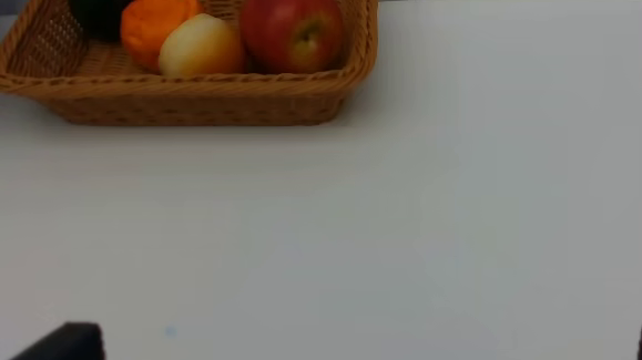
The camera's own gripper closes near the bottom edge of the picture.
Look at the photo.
[request] would 30 inches of forward travel leave the gripper short of the red apple located at (294, 24)
(Y/N)
[reply] N.
[request] Is the red apple located at (294, 24) located at the right of the gripper, in this picture? (Y/N)
[reply] N.
[request] Let me know the depth of the light basket located at (212, 96).
[reply] Maybe 19.7 inches.
